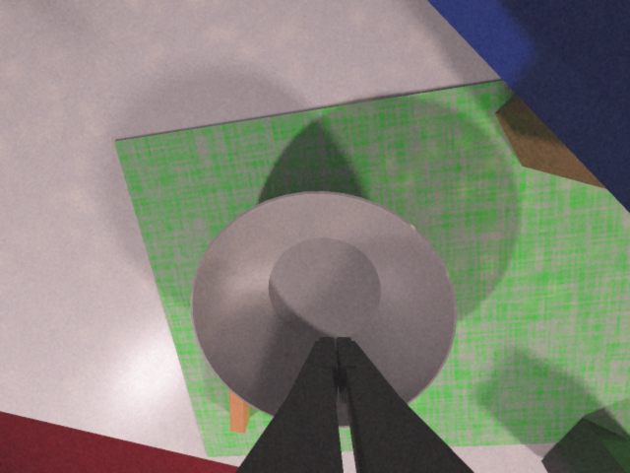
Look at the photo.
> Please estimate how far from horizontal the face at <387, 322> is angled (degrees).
34
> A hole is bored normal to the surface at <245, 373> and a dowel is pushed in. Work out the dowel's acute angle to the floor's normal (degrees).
56
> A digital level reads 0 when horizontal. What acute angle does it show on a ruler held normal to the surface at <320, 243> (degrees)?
90
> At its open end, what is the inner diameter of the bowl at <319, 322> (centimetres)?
16.0
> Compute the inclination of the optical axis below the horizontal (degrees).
72
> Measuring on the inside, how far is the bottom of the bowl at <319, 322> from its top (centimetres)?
4.3
